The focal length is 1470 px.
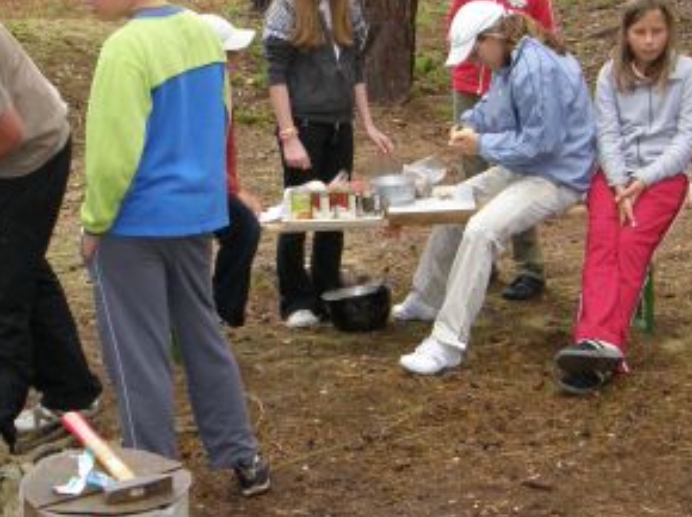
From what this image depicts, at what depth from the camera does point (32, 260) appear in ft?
14.7

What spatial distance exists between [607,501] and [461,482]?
44 cm

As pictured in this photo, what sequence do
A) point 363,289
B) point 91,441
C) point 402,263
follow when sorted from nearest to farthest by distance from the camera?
point 91,441 < point 363,289 < point 402,263

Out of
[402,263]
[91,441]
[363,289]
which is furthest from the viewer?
[402,263]

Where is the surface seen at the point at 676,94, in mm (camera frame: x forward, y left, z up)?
(5495, -1224, 612)

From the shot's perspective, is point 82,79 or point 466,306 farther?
point 82,79

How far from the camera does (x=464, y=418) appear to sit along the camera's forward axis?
5063mm

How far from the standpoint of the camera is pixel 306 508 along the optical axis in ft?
14.5

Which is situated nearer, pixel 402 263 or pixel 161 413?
pixel 161 413

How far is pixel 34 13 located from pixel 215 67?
11843 millimetres

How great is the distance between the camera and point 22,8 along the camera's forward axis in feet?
51.9

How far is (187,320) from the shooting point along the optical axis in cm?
436

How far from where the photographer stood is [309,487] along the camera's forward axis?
4.58m

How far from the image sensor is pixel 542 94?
17.8ft

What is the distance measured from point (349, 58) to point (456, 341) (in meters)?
1.23

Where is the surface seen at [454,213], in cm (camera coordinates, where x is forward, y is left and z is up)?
(562, -41, 17)

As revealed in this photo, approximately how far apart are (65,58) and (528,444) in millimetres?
7133

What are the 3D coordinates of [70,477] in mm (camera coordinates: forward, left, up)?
(2870, 542, -432)

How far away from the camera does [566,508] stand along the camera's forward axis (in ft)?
14.2

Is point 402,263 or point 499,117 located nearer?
point 499,117

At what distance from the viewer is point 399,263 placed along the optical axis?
7.20 meters

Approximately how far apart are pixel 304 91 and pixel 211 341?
1747 mm

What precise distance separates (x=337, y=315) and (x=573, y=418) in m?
1.31
